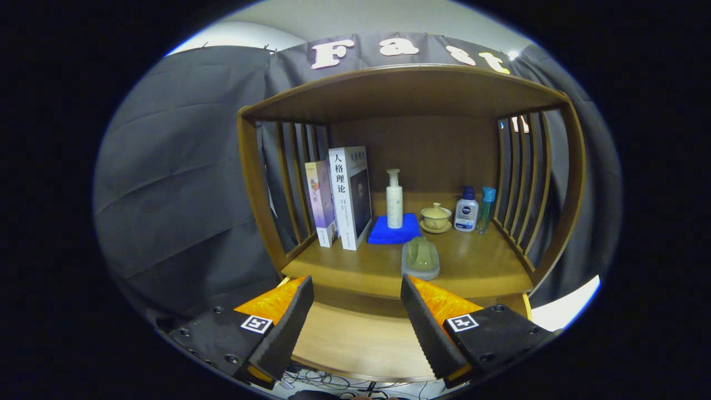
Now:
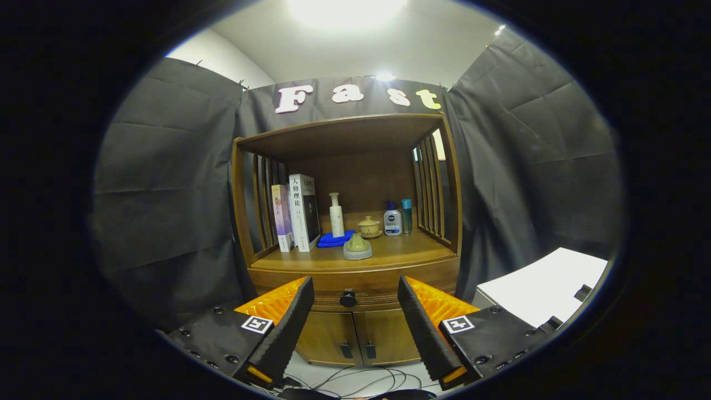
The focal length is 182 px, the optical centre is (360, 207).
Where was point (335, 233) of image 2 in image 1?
[391, 223]
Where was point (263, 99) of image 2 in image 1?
[296, 58]
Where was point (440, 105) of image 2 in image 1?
[508, 71]
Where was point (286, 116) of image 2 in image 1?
[326, 71]
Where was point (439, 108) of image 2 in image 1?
[509, 73]
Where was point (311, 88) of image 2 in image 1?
[351, 42]
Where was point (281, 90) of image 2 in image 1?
[315, 47]
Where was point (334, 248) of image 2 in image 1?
[388, 248]
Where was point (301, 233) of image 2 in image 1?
[347, 227]
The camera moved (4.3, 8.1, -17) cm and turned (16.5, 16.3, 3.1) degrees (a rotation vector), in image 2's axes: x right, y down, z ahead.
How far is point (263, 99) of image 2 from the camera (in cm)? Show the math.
Same point in image 1: (296, 58)
Lens distortion: too large to triangulate
Depth by eye ≈ 104.2 cm
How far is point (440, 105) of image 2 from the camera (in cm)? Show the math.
Same point in image 1: (508, 71)
Lens distortion: too large to triangulate
Depth by eye ≈ 128.4 cm
